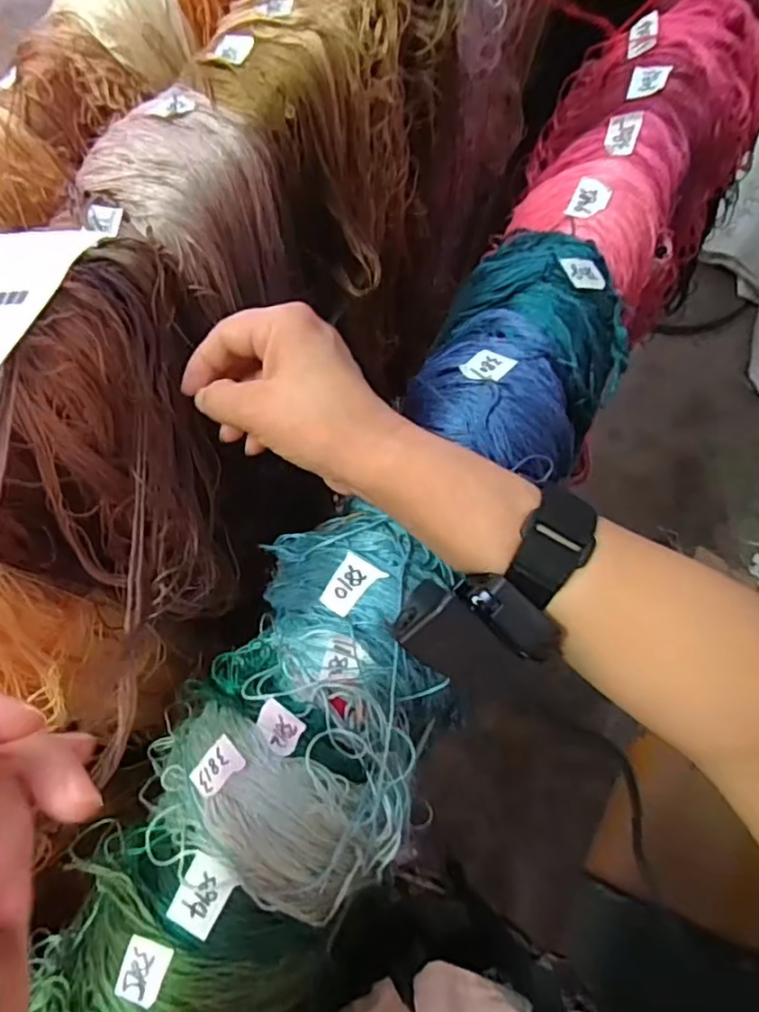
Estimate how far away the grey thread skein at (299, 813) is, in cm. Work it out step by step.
Opposite edges: (155, 761), (395, 856)
True size: about 11.9 cm
Size in the image = sqrt((395 - 155)^2 + (856 - 761)^2) = 258 px
Focal length: about 620 px
Distance from the camera = focal length * true size / size in the image = 620 * 11.9 / 258 = 28.6 cm
